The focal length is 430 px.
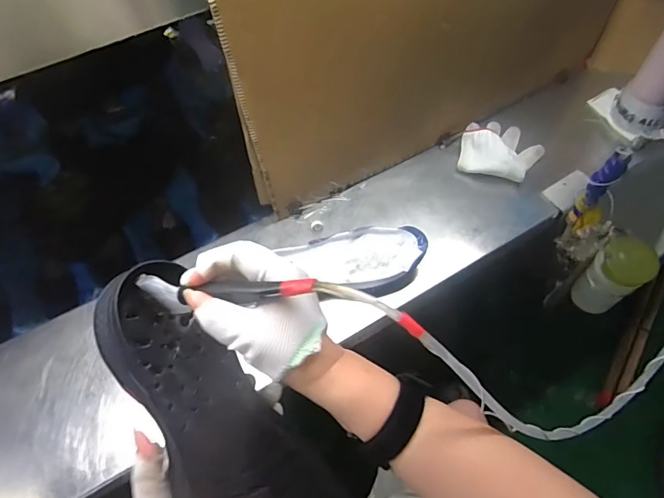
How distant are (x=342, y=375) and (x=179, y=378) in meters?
0.14

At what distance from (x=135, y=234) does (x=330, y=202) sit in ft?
1.18

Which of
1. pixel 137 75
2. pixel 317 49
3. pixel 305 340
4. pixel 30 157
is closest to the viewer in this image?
pixel 305 340

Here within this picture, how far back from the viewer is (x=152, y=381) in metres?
0.34

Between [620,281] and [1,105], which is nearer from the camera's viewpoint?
[620,281]

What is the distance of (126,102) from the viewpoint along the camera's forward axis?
0.94 meters

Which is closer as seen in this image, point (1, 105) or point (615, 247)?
point (615, 247)

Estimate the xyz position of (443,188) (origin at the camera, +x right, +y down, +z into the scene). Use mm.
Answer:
(181, -98, 703)

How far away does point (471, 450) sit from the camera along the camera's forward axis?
0.968 feet

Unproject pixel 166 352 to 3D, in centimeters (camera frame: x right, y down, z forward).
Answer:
(-13.7, 8.5, 35.7)

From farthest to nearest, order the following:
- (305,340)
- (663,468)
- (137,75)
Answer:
(663,468), (137,75), (305,340)

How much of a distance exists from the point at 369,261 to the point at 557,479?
35.9 cm

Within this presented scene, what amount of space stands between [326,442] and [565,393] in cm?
99.8

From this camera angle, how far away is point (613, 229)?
0.73 m

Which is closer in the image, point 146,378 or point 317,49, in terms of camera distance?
point 146,378

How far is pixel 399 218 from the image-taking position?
2.224ft

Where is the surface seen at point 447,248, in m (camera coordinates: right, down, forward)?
(0.175, -0.001, 0.652)

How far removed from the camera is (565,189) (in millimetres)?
692

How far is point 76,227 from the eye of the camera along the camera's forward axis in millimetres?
739

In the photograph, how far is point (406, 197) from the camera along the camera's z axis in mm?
697

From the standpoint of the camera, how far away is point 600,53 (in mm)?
850

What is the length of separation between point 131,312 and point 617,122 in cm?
84.0

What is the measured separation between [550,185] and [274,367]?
1.966 feet
